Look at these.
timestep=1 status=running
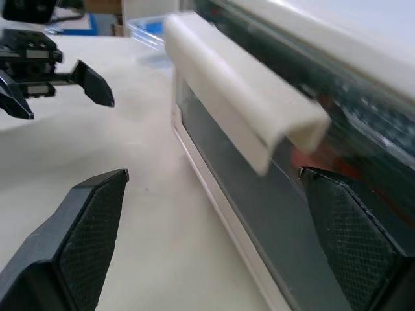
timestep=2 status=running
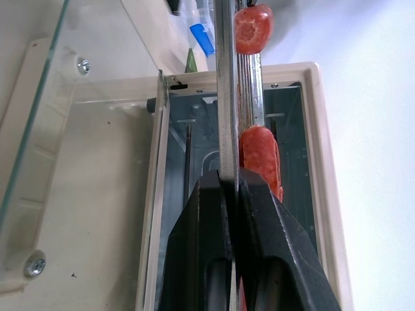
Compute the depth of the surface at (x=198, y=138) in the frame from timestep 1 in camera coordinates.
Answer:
Approx. 9.8 inches.
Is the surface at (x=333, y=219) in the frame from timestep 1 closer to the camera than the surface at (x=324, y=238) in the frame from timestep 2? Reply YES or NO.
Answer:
YES.
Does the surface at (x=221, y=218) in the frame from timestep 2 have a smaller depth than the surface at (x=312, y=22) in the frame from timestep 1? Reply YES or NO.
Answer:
YES.
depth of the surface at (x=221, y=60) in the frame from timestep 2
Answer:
Approx. 3.1 inches.
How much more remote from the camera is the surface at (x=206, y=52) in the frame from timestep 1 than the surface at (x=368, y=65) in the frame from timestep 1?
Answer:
Approx. 1.6 inches.
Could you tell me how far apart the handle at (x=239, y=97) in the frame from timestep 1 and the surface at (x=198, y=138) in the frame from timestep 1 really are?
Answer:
Approx. 5.8 inches.
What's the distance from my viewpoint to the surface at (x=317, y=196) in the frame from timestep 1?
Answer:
Approx. 3.5 inches.
